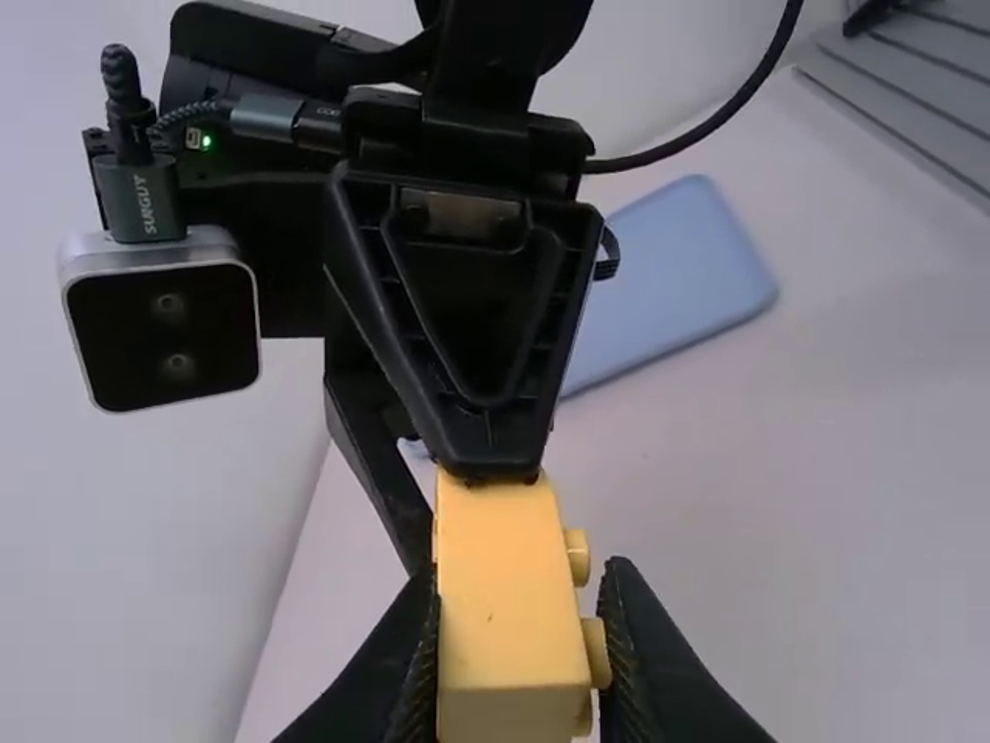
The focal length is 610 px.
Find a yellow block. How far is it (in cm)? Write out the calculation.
Location: (503, 604)
Endpoints: (439, 607), (577, 604)
Size in the image = √((577 − 439)² + (607 − 604)²) = 138 px
Physical size ≈ 1.9 cm
Depth = focal length × physical size ÷ size in the image = 610 × 1.9 ÷ 138 = 8.4 cm
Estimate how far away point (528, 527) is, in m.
0.093
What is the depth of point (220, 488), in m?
0.592
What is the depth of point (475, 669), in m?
0.074
